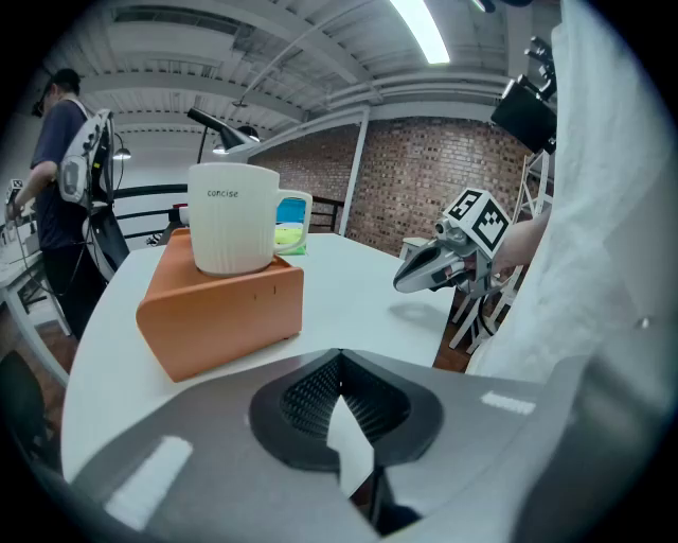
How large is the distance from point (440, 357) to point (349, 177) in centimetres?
279.3

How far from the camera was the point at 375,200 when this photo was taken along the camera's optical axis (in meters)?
2.27

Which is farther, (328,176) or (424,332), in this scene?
(328,176)

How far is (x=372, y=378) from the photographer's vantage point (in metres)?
0.07

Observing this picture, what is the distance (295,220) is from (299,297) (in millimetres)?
890

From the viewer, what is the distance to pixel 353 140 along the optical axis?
229.8 cm

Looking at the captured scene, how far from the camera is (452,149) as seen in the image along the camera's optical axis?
1.43 meters

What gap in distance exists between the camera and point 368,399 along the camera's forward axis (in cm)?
7.3

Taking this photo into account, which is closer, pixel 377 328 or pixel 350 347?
pixel 350 347

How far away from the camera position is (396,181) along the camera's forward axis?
6.560ft

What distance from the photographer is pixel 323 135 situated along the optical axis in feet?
8.78

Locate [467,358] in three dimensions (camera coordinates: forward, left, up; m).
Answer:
(1.115, -1.170, -0.806)

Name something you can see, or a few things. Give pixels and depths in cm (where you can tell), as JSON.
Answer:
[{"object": "block", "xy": [219, 309], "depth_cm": 10.5}, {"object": "ribbed mug", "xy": [231, 229], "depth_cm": 11.4}, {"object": "person", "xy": [63, 206]}]

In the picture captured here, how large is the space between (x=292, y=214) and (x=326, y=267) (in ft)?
2.23

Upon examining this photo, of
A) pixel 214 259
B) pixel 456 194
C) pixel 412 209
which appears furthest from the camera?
pixel 412 209

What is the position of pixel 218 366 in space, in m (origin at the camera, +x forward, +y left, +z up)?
(0.116, 0.113, -0.090)

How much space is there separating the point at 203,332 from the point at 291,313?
83mm

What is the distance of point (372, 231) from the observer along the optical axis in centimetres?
240.4
